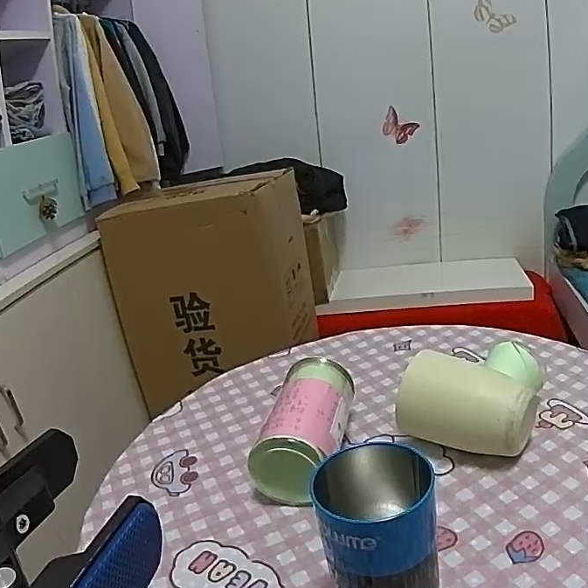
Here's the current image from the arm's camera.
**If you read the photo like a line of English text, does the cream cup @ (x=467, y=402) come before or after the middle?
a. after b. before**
a.

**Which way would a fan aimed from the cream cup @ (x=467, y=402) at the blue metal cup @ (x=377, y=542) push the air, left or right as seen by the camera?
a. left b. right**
a.

